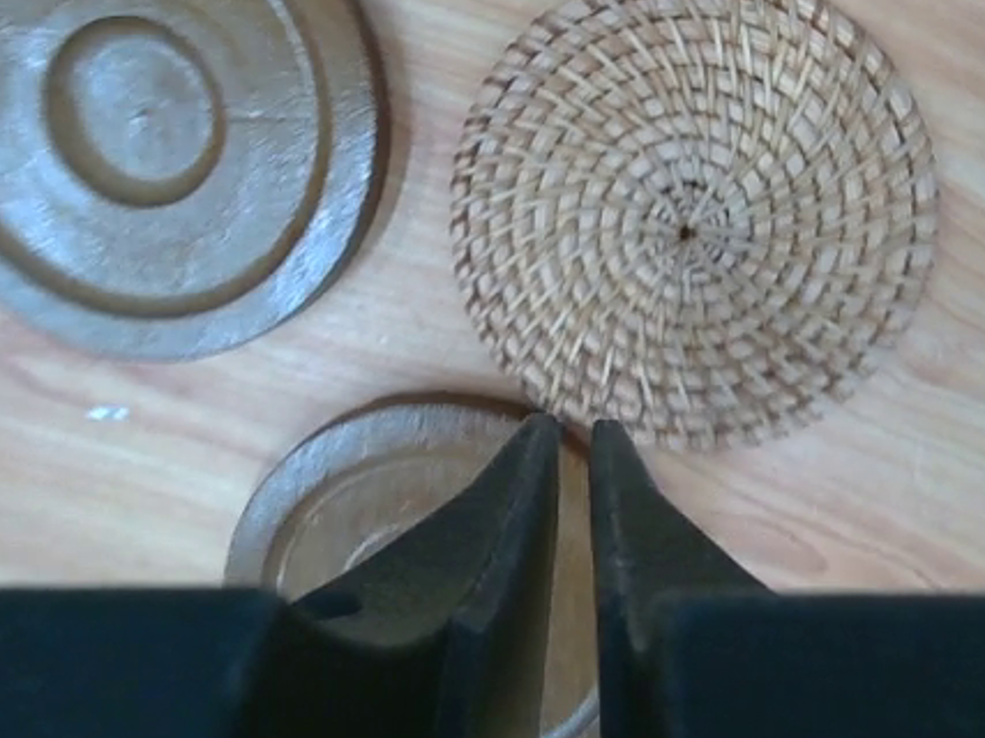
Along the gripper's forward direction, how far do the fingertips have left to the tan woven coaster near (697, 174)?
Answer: 6.9 centimetres in the pointing direction.
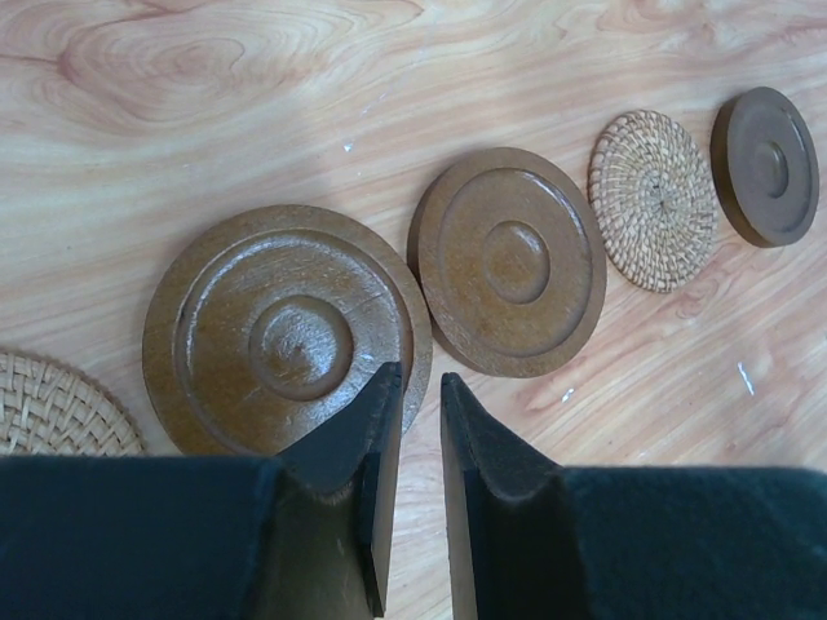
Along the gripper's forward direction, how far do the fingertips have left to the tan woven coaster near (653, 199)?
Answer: 16.0 centimetres in the pointing direction.
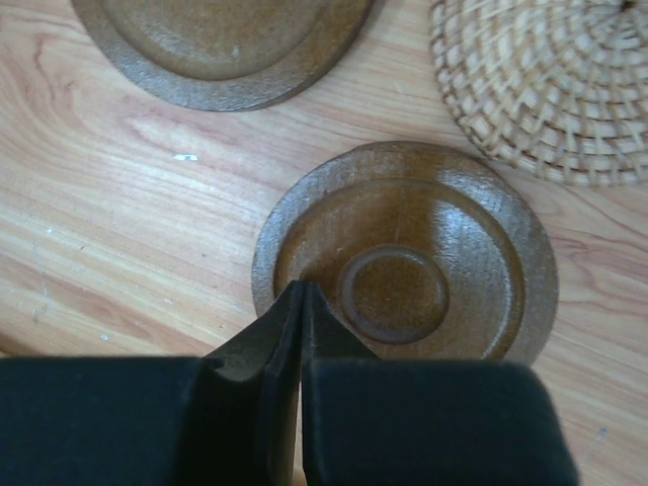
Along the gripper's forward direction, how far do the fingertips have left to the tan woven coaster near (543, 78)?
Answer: 3.2 centimetres in the pointing direction.
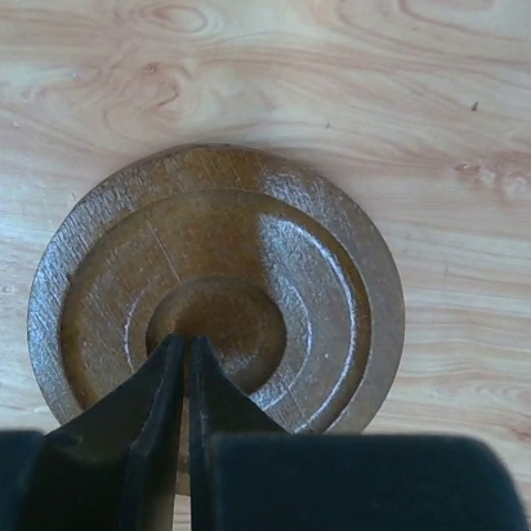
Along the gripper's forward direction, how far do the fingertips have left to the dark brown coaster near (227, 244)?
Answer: 1.7 centimetres in the pointing direction.
